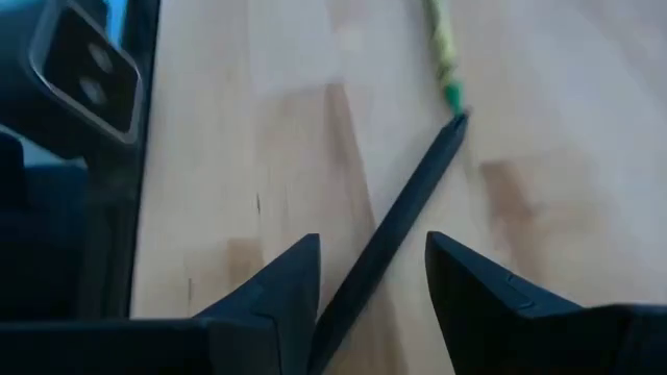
[INFO] camera depth of the spot at [109, 234]: 5 inches
[INFO] distance camera to the black pen located at [401, 223]: 5 inches
[INFO] spatial distance the spot at [372, 238] to the spot at [109, 234]: 4 inches
[INFO] farther-by the spot at [419, 329] vs the spot at [221, 330]: 3 inches
[INFO] 3D distance between the spot at [94, 234] and the black pen located at [401, 223]: 5 inches
